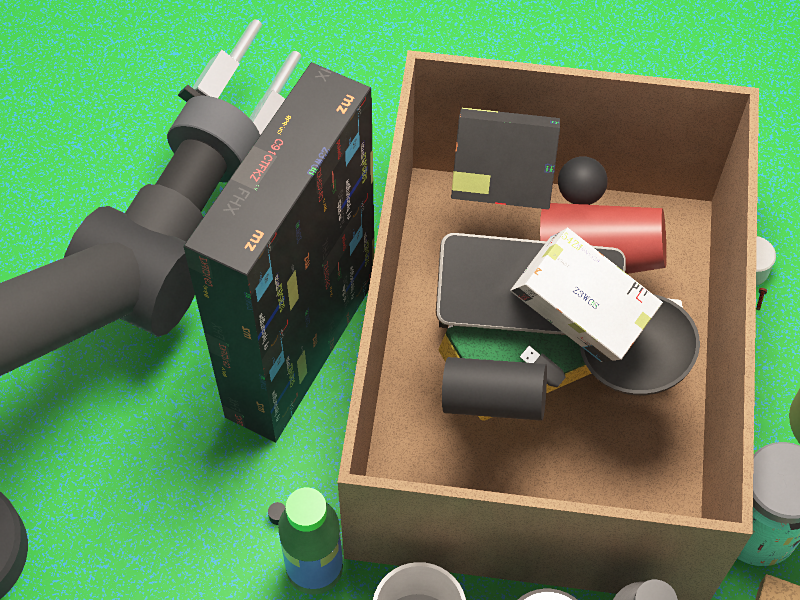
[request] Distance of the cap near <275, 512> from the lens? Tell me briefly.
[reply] The cap near <275, 512> has a depth from the camera of 1.212 metres.
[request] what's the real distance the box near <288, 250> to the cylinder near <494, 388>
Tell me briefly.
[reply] The 3D distance between the box near <288, 250> and the cylinder near <494, 388> comes to 0.189 metres.
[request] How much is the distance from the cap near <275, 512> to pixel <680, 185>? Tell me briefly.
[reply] Between the cap near <275, 512> and pixel <680, 185>, the distance is 0.486 metres.
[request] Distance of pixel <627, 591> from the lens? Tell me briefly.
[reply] The distance between the lens and pixel <627, 591> is 1.080 metres.
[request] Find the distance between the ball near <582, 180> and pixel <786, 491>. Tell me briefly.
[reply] Measured in 3D, the distance from the ball near <582, 180> to pixel <786, 491> is 0.311 metres.
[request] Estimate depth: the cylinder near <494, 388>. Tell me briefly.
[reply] The distance between the lens and the cylinder near <494, 388> is 1.104 metres.
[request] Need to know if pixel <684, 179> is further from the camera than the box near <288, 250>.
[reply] yes
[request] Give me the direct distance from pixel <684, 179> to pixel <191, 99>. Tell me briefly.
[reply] As the crow flies, pixel <684, 179> to pixel <191, 99> is 0.458 metres.
